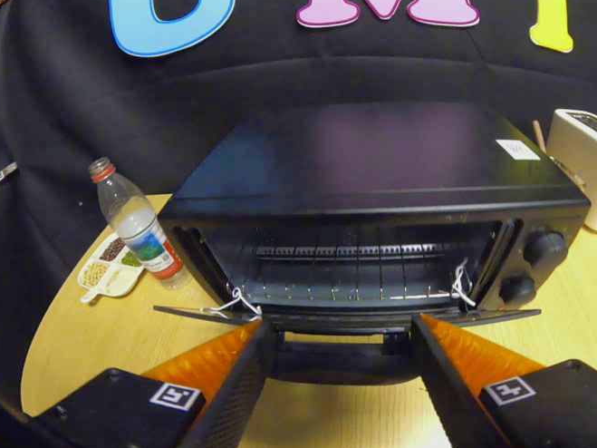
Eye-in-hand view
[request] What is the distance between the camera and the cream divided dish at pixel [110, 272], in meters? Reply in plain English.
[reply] In this image, the depth of the cream divided dish at pixel [110, 272] is roughly 0.433 m.
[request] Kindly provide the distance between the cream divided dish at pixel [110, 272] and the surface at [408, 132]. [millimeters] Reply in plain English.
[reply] Going straight from the cream divided dish at pixel [110, 272] to the surface at [408, 132] covers 519 mm.
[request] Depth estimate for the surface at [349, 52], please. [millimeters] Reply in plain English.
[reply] The range from the camera to the surface at [349, 52] is 448 mm.
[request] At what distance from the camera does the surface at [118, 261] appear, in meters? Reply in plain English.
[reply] Relative to the camera, the surface at [118, 261] sits at a depth of 0.451 m.
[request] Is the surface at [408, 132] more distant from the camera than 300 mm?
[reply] no
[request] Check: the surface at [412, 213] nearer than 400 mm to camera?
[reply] yes
